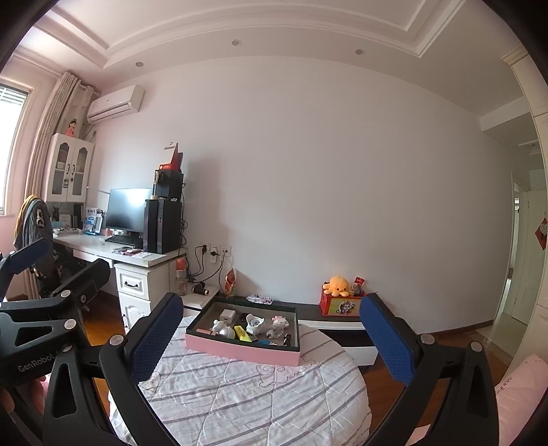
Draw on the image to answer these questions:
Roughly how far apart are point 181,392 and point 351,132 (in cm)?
188.5

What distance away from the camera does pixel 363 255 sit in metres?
1.573

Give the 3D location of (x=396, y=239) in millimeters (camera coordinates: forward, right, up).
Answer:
(1544, 1053, -39)

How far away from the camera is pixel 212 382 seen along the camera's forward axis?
13.89 inches

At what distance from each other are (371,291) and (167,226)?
5.501ft

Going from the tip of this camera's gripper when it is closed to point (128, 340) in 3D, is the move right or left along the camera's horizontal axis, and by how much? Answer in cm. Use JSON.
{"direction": "left", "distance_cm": 6.2}

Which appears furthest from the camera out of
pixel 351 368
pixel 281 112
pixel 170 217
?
pixel 281 112

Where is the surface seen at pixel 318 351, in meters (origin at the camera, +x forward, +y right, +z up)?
(0.509, 0.132, -0.320)

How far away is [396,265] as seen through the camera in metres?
1.556

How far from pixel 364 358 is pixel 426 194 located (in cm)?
147.1

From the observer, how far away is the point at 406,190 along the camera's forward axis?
1.511m

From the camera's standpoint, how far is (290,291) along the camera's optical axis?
1630mm

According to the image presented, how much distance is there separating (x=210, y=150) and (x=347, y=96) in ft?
4.263

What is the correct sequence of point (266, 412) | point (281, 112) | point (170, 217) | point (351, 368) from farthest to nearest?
1. point (281, 112)
2. point (170, 217)
3. point (351, 368)
4. point (266, 412)

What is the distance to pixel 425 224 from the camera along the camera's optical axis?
59.56 inches

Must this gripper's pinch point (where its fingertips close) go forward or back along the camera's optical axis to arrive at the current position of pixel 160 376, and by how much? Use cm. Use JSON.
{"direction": "forward", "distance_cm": 19.8}

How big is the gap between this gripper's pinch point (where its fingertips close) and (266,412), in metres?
0.332

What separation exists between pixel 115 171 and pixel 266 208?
5.417 feet

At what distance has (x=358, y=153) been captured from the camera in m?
1.526

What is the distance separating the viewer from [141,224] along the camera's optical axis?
1503mm

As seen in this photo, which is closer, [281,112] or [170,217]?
[170,217]

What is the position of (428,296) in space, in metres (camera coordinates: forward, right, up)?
(1.544, 1.522, -0.587)

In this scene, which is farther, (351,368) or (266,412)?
(351,368)

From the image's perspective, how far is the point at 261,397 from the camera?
1.085ft

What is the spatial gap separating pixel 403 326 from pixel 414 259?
190.2 cm

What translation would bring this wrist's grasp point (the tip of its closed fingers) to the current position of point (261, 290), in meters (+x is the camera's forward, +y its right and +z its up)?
(1.516, -0.072, -0.404)

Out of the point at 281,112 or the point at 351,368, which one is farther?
the point at 281,112
